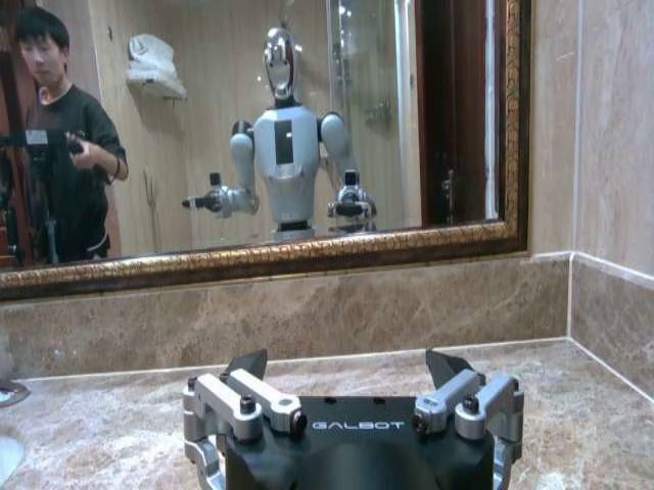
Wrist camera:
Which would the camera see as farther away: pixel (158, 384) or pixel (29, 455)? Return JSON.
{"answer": "pixel (158, 384)"}
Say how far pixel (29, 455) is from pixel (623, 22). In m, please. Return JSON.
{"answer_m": 1.001}
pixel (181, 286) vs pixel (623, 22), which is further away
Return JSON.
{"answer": "pixel (181, 286)"}
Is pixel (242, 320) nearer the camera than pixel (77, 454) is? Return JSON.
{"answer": false}
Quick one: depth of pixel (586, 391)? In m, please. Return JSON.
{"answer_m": 0.491}
